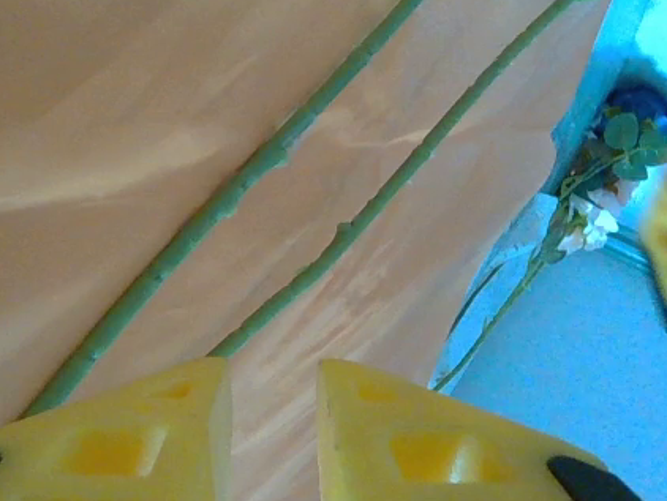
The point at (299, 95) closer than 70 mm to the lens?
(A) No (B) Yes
(A) No
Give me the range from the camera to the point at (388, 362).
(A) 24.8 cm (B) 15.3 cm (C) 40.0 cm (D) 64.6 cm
(C) 40.0 cm
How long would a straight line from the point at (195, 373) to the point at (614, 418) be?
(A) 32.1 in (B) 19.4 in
(A) 32.1 in
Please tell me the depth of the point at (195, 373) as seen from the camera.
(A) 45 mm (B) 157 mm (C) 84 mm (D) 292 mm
(C) 84 mm
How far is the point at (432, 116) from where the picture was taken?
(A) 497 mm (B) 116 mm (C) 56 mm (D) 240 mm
(D) 240 mm
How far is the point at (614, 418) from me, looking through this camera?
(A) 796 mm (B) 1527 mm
(A) 796 mm
